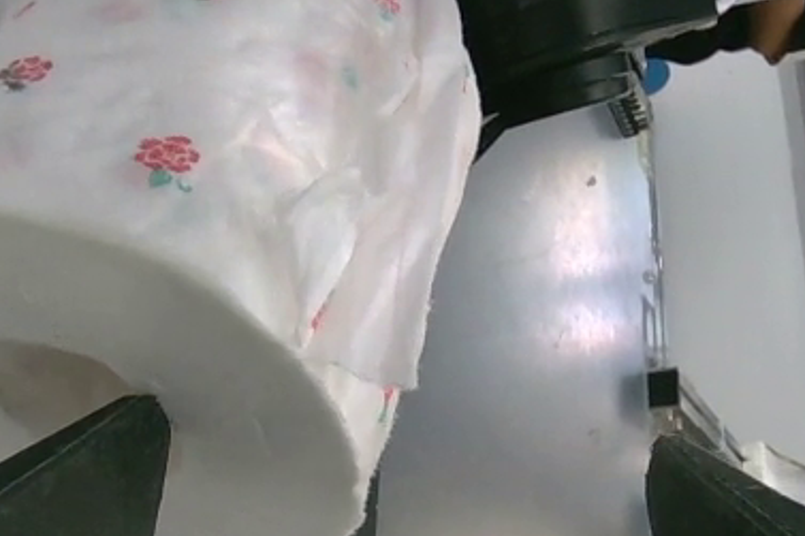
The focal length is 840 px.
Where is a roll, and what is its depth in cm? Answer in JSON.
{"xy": [178, 191], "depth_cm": 12.3}
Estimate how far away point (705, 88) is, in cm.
232.8
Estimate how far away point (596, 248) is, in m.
0.631
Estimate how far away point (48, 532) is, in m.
0.104
